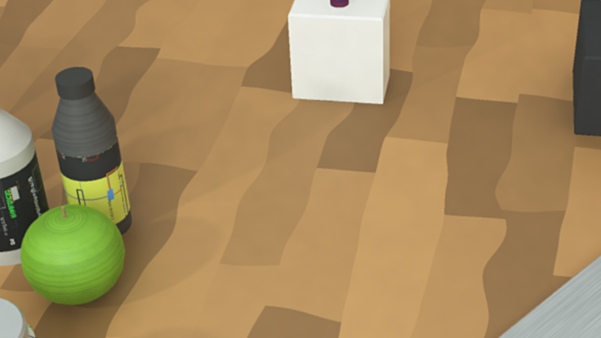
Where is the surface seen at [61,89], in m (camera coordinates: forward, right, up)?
(0.853, -0.189, 0.063)

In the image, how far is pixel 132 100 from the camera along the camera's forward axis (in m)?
1.112

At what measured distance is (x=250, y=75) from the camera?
3.749 ft

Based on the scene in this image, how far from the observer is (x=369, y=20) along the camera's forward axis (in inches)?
40.58

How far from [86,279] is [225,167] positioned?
0.223 meters

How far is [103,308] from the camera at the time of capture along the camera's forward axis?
861 mm

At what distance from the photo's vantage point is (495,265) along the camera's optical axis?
2.892 feet

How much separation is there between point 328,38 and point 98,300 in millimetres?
351

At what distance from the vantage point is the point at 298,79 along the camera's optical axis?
1085 millimetres

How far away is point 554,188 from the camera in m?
0.962

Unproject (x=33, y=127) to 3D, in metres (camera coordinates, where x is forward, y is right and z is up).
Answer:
(1.079, -0.266, 0.041)

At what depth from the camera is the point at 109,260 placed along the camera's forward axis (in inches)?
32.93

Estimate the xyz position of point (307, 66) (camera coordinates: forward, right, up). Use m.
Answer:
(1.074, 0.007, 0.102)

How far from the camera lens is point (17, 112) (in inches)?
43.48
